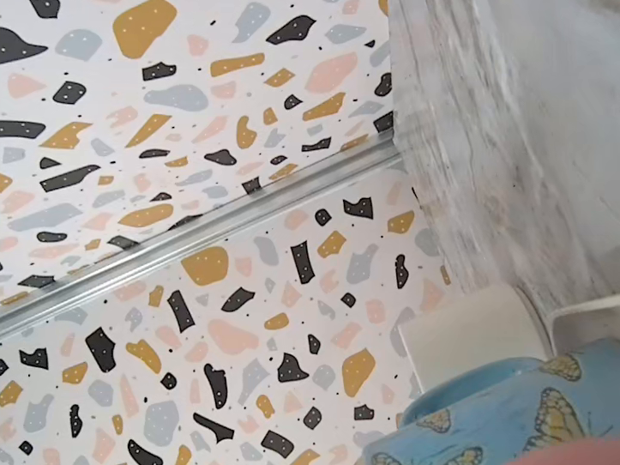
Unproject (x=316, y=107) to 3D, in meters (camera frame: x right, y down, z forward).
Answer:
(0.011, -0.122, 0.663)

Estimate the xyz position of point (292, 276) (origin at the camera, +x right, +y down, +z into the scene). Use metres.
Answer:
(-0.020, 0.062, 0.813)

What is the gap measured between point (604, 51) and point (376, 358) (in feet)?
2.109

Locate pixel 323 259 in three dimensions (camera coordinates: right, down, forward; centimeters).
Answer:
(2.3, 3.9, 80.9)

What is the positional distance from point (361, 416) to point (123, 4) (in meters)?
0.535

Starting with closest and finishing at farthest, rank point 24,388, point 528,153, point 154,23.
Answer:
1. point 528,153
2. point 154,23
3. point 24,388

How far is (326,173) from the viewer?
0.803m

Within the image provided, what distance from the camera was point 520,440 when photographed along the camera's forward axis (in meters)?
0.190

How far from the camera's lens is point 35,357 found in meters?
0.860

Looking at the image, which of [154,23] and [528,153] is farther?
[154,23]

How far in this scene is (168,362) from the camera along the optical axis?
826 mm

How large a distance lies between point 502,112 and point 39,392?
795mm

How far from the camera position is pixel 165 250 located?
2.720 feet

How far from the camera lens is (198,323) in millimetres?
827

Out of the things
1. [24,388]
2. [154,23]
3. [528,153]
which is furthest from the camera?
[24,388]

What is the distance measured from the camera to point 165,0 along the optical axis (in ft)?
1.481

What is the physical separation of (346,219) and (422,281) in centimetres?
13.3

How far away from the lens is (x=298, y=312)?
0.804 metres

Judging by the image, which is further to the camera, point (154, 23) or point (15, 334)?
point (15, 334)

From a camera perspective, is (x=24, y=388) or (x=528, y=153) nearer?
(x=528, y=153)

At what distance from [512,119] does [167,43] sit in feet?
1.034

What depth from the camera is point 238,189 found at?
783mm

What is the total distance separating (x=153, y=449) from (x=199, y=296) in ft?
0.694
